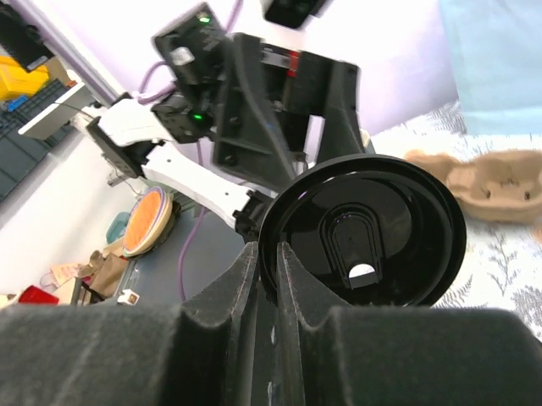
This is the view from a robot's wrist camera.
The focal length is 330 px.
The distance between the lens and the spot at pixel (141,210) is 98 cm.
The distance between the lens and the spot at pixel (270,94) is 28 cm.
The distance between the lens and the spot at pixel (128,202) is 299 cm.
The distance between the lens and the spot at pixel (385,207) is 15 cm.
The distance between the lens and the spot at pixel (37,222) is 223 cm.
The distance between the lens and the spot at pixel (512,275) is 42 cm.
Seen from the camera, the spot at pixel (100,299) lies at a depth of 199 cm.
